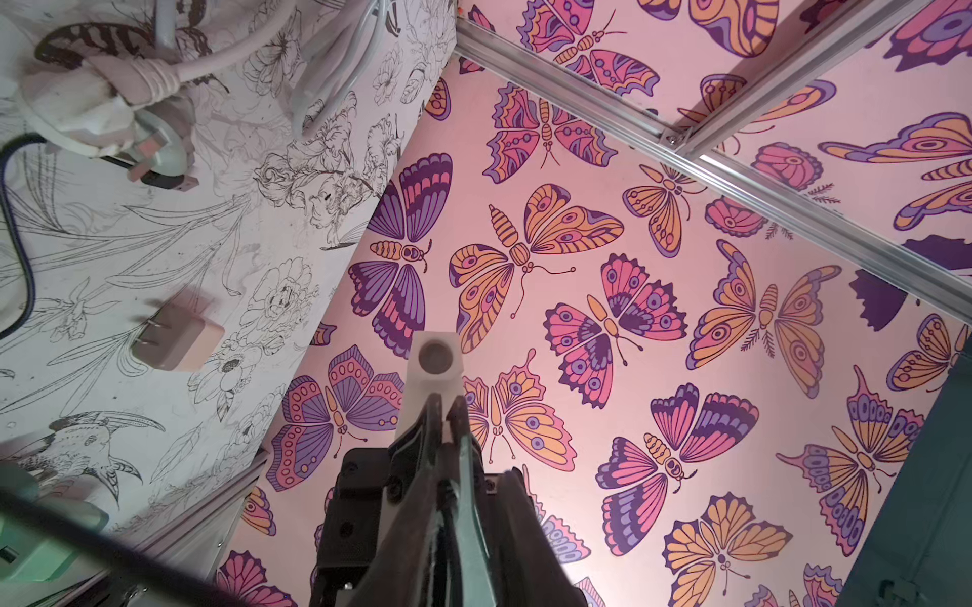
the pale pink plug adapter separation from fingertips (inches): 10.4
